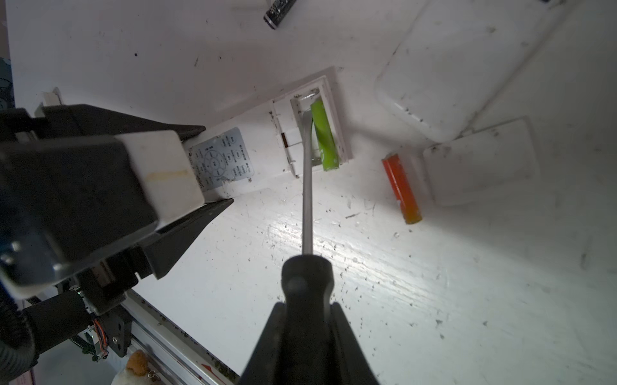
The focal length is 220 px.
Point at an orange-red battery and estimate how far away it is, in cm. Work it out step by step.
Location: (395, 171)
Endpoints: (389, 155), (415, 222)
Size in the image = √((415 − 389)² + (222 − 155)²) = 72 px
Actual size ≈ 4.2 cm
Distance from the camera = focal length × actual size ÷ size in the image = 220 × 4.2 ÷ 72 = 12.8 cm
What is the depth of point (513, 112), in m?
0.114
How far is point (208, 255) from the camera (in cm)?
22.7
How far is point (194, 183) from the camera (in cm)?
8.5
